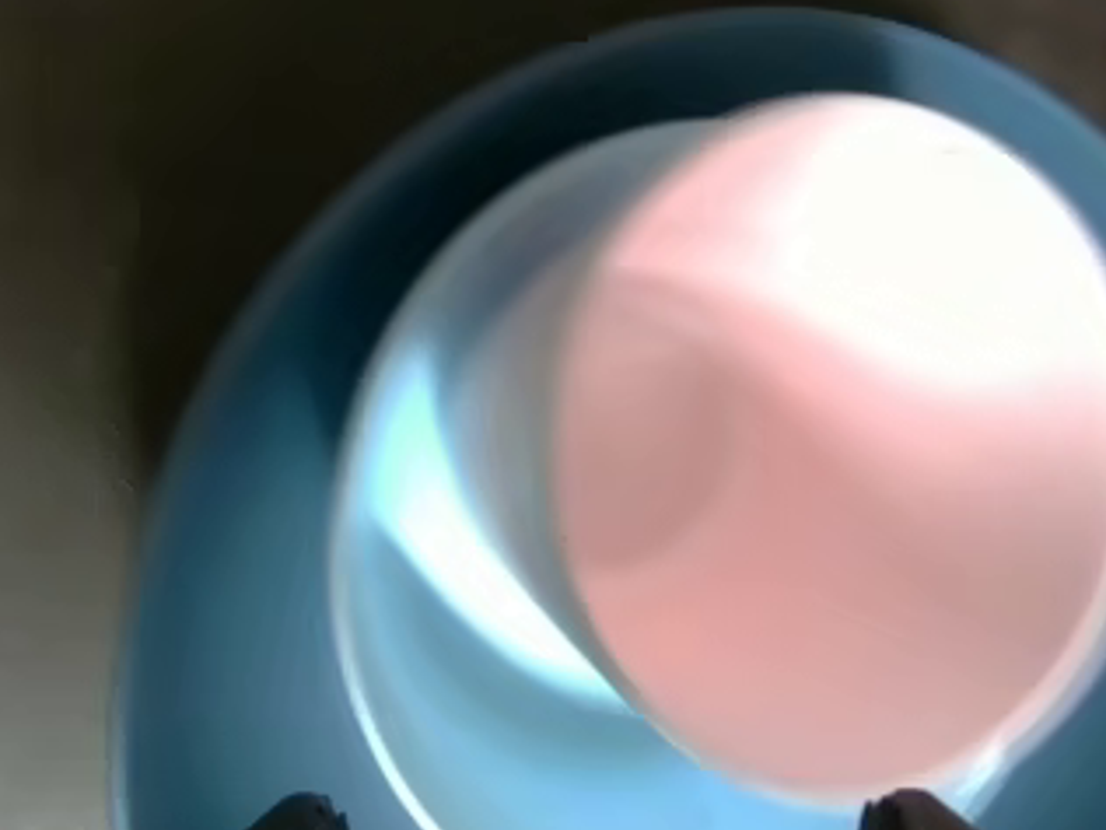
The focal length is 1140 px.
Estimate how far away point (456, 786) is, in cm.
19.5
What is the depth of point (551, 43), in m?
0.202
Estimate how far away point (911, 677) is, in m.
0.127
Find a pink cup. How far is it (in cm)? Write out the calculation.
Location: (855, 400)
Edge pixels: (850, 96), (850, 800)
Apparent size = 800 - 96 = 704 px
True size ≈ 7.3 cm
Distance = focal length * true size / apparent size = 1140 * 7.3 / 704 = 11.8 cm
